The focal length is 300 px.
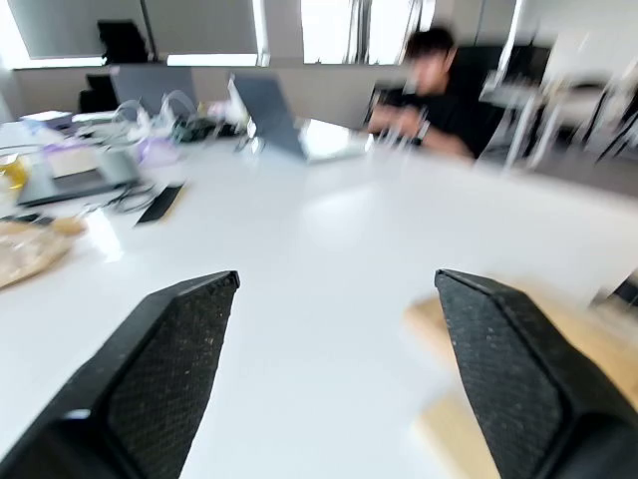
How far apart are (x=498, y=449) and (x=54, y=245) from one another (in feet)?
2.05

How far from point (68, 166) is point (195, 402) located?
39.01 inches

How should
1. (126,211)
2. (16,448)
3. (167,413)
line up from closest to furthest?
(16,448) < (167,413) < (126,211)

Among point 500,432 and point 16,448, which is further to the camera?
point 500,432

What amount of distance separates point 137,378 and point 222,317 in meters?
0.04

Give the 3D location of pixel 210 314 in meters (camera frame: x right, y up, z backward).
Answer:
(-0.032, -0.015, -0.083)

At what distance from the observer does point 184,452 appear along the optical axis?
6.8 cm

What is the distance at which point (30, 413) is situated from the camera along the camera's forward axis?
10.80 inches

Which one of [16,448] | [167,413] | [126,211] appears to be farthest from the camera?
[126,211]

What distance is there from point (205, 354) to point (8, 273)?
0.52 m

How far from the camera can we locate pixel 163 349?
0.06 meters

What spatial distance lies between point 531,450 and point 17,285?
597 millimetres

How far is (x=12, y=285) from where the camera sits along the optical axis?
0.42 meters

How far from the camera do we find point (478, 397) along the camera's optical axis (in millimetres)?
74

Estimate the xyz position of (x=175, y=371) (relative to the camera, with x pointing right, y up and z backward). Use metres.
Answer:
(-0.032, -0.024, -0.065)

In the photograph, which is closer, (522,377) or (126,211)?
(522,377)

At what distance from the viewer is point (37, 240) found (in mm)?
464

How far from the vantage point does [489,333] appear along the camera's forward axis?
6.8cm

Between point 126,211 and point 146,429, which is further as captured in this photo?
point 126,211

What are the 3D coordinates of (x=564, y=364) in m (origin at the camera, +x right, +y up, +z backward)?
(0.043, -0.019, -0.054)

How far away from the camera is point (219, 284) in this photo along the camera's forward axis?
3.50 inches

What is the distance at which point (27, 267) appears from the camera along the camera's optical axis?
0.42 m
